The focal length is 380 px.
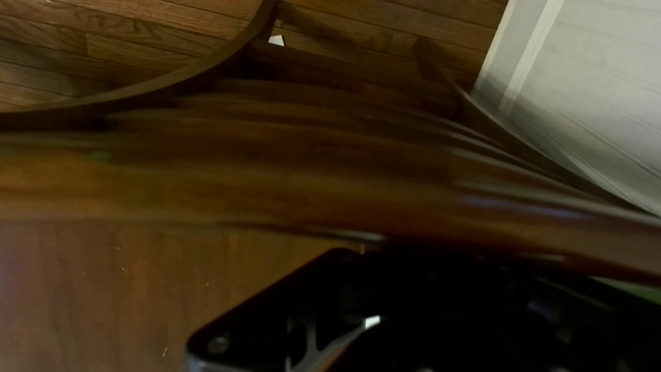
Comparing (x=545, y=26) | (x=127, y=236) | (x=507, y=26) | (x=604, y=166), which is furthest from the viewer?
(x=507, y=26)

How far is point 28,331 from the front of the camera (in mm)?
346

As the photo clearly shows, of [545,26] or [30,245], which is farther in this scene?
[545,26]

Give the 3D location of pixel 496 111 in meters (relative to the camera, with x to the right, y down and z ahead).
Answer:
(0.377, -0.176, 0.874)

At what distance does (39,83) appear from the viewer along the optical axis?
100.2 centimetres

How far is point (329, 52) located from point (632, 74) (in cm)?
62.4

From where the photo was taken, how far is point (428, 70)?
773 millimetres

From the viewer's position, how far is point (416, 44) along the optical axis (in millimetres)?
940

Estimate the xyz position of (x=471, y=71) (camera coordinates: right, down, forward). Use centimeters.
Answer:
(35.6, -30.0, 97.5)

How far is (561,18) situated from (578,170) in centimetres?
31.2

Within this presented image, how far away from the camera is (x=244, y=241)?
0.964ft

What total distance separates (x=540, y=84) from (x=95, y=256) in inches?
30.82

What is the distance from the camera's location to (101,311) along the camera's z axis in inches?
13.14

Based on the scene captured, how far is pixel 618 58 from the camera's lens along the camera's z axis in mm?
574

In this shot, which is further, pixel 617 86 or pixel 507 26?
pixel 507 26

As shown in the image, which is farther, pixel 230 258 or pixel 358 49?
pixel 358 49

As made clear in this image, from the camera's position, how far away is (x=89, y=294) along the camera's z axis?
1.056 ft

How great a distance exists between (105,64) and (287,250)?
37.27 inches

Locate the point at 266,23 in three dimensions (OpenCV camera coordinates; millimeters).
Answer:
(-126, -312, 719)

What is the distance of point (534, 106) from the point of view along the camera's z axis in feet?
2.44

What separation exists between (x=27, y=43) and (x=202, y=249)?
101.2cm

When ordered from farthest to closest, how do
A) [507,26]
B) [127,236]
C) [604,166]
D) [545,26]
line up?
[507,26] > [545,26] > [604,166] > [127,236]

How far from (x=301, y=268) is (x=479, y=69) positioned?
1.00 metres
